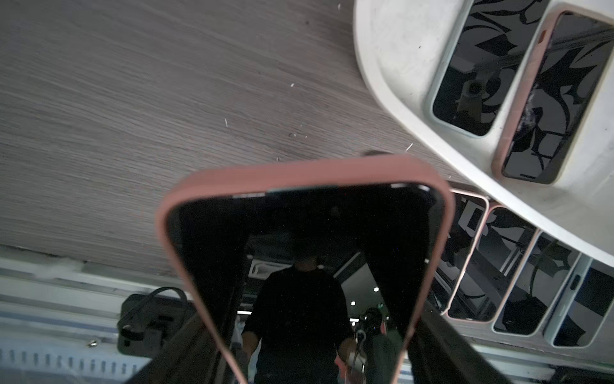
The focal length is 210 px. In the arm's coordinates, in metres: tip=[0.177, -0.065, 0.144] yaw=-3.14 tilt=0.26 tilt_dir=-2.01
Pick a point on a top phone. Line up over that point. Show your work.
Top phone: at (499, 27)
Where the gripper would land: (295, 208)
Offset right in the image ≈ 0.186 m
Offset up in the image ≈ 0.156 m
Image right, in the arm's axes = (cos(yaw), sin(yaw)) = (cos(-3.14), sin(-3.14)) = (-1.000, -0.002)
Image up, in the arm's axes = (-sin(yaw), cos(yaw)) = (0.002, -1.000)
Move = offset right × image right + offset up × image up = 0.186 × (-1.000, -0.002) + 0.156 × (0.002, -1.000) = (-0.186, -0.156) m
Target = tip + move = (0.177, -0.065) + (-0.186, -0.156) = (-0.009, -0.221) m
Distance to move = √((-0.186)² + (-0.156)²) = 0.243 m
Lined up before the move (within 0.02 m)? 0.243 ≥ 0.02, so no
